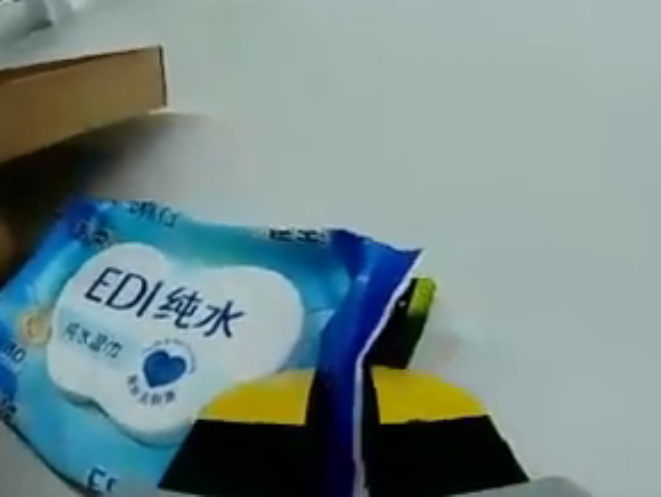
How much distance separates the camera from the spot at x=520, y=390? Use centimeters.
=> 15.0
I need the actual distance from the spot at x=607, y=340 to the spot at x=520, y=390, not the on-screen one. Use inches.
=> 1.4
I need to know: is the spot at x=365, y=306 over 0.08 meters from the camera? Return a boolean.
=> True
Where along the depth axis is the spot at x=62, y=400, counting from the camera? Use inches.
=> 5.9
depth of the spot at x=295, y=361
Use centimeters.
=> 13.9
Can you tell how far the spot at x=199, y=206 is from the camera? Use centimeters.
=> 24.7
